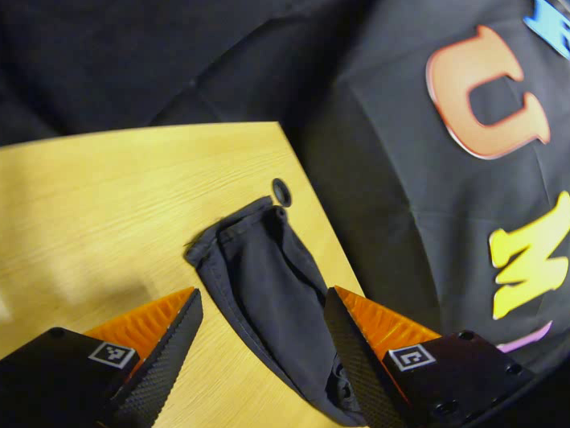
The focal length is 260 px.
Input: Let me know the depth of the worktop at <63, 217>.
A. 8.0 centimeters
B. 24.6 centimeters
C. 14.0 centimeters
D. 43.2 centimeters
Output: C
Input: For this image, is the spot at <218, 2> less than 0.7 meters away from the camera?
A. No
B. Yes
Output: B
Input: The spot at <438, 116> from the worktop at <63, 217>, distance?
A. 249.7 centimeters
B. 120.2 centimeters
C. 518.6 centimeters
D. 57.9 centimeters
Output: D
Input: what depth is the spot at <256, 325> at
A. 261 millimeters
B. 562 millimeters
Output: A
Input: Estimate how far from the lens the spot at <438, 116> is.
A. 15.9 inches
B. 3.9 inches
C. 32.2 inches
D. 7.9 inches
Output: A
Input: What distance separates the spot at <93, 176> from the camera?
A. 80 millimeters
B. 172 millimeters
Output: B
